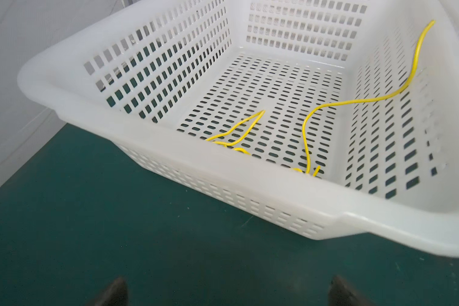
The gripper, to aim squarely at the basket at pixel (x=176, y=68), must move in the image up.
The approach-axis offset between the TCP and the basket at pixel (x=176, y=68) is 8 inches.
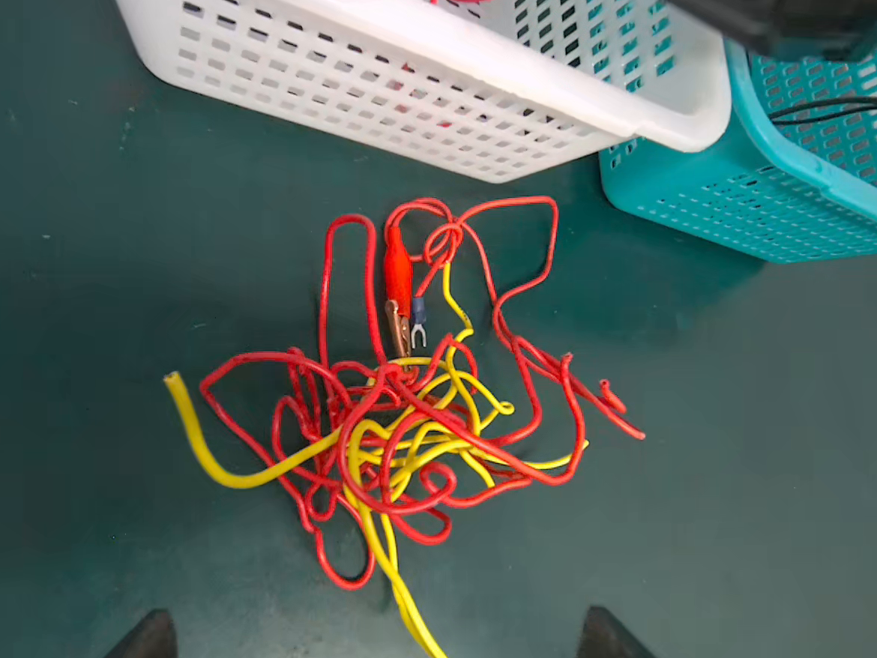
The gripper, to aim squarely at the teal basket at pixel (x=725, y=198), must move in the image up.
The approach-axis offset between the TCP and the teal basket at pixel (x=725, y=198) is 9 inches.
